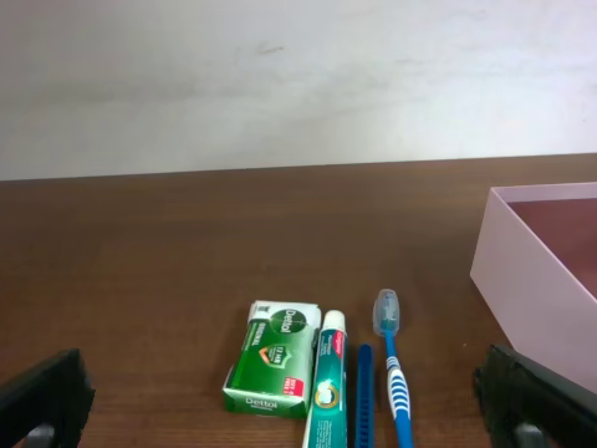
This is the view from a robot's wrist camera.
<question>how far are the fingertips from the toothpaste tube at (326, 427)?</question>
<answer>18.0 cm</answer>
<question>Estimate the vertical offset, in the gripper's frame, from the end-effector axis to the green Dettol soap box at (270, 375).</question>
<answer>down: 13.4 cm</answer>
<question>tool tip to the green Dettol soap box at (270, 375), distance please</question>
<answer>18.4 cm</answer>
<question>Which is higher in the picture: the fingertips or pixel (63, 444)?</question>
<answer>the fingertips</answer>
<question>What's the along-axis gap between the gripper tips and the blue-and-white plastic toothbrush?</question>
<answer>19.3 cm</answer>
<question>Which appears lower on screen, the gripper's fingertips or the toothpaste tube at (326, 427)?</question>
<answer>the toothpaste tube at (326, 427)</answer>
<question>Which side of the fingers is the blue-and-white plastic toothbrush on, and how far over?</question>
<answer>right: 8.1 cm</answer>
